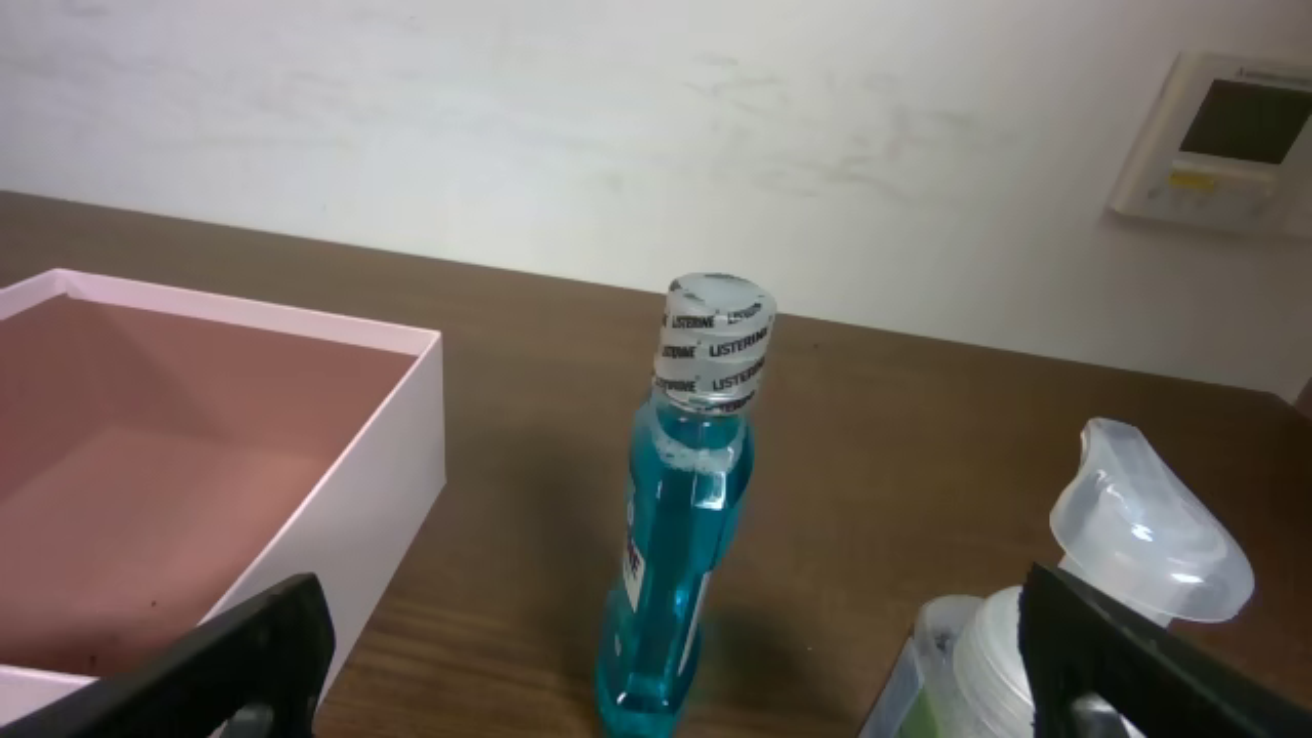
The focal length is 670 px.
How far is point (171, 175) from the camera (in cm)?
61.9
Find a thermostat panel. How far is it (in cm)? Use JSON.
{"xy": [1237, 134], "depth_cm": 51.2}
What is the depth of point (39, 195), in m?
0.637
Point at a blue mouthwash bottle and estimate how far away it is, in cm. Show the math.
Pixel: (687, 536)
Opposite edges: (625, 499), (736, 516)
Size in pixels = sqrt((736 - 625)^2 + (516 - 499)^2) = 112 px
Physical size: about 3.3 cm
Depth = focal length * physical size / size in pixels = 670 * 3.3 / 112 = 19.7 cm
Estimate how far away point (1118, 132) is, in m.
0.526
